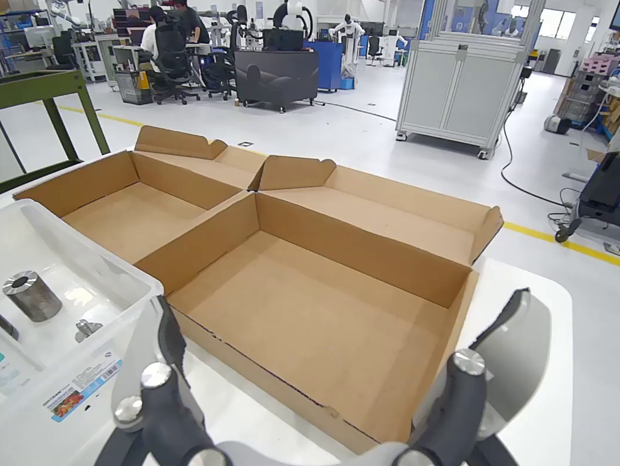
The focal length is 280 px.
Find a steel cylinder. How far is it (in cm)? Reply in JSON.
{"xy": [32, 297], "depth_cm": 30.5}
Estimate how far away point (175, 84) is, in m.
3.86
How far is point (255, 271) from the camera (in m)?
0.39
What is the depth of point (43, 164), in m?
2.08
